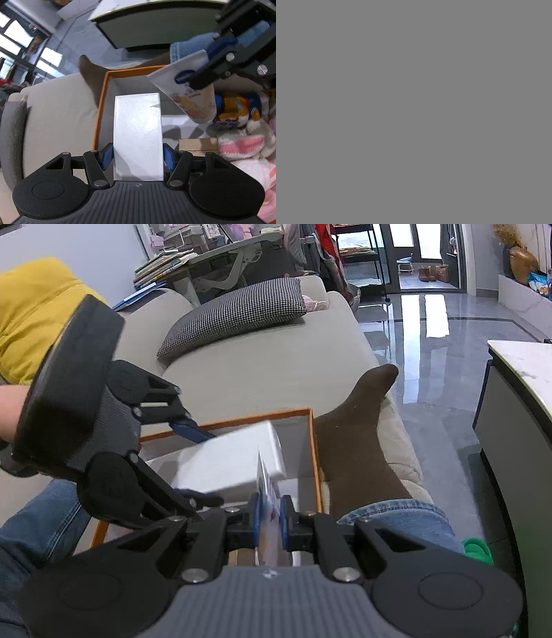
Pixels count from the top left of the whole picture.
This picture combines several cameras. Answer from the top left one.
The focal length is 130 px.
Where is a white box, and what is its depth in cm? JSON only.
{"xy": [138, 135], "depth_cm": 12.7}
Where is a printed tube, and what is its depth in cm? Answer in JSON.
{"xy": [194, 96], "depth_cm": 11.2}
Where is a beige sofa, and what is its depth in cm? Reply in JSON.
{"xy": [60, 110], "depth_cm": 35.1}
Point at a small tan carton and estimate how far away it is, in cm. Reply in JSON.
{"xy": [196, 144], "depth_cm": 16.7}
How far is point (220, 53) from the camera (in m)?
0.070
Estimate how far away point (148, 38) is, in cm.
71.4
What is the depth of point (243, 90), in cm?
15.2
